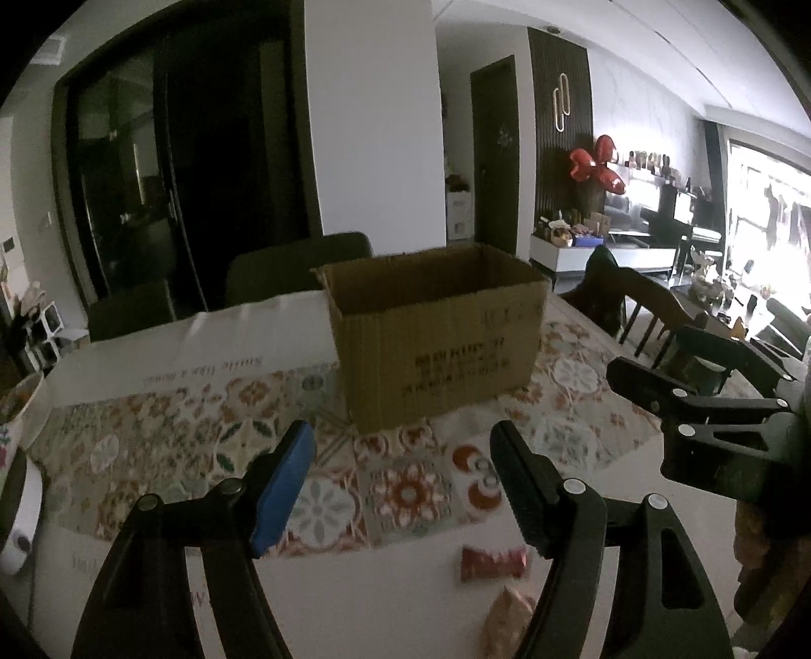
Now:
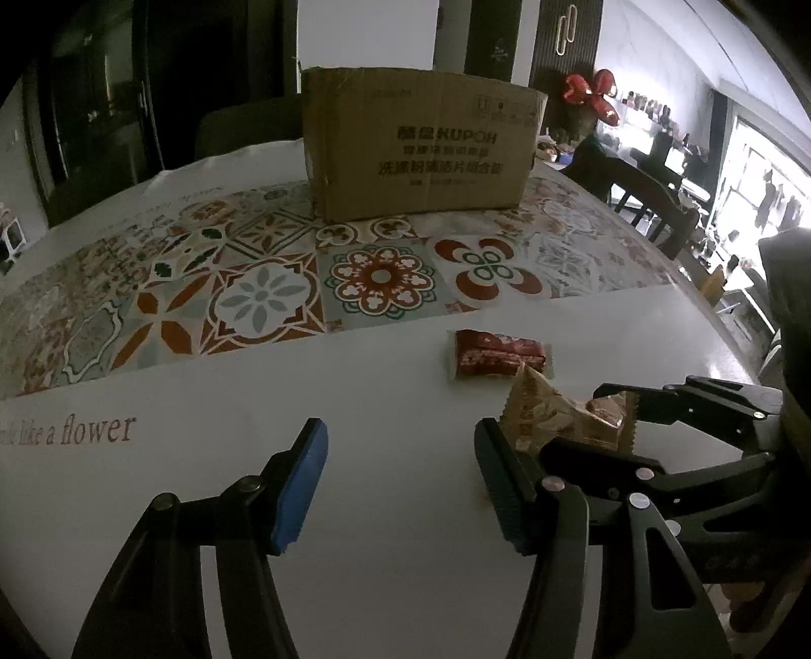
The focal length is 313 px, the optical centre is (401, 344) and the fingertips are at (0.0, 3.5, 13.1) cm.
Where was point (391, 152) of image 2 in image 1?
[410, 377]
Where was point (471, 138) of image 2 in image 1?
[480, 348]
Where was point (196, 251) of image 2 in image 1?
[252, 448]
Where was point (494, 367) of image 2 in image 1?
[487, 575]
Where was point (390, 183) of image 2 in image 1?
[412, 398]
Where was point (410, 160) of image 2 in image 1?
[427, 380]
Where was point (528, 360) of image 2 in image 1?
[512, 568]
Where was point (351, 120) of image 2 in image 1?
[373, 361]
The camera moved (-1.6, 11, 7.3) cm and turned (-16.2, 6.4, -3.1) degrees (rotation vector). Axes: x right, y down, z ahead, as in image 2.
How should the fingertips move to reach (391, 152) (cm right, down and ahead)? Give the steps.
In image 1: (410, 377)
Lens distortion: too large to triangulate
Depth ≈ 23.1 cm
Right of the camera ≈ -0.9 cm
Down from the camera ≈ -16.5 cm
Offset = (right, down, depth) - fingertips = (-0.9, -16.5, 23.1) - (0.0, 3.5, 13.1) = (-0.9, -20.0, 10.0) cm
Between the fingers? no
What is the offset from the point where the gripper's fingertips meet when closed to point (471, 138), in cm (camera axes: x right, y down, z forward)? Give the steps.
In image 1: (480, 348)
Lens distortion: too large to triangulate
Depth ≈ 23.9 cm
Right of the camera ≈ 6.5 cm
Down from the camera ≈ -19.2 cm
Offset = (right, down, depth) - fingertips = (6.5, -19.2, 23.9) - (0.0, 3.5, 13.1) = (6.5, -22.7, 10.8) cm
Between the fingers? no
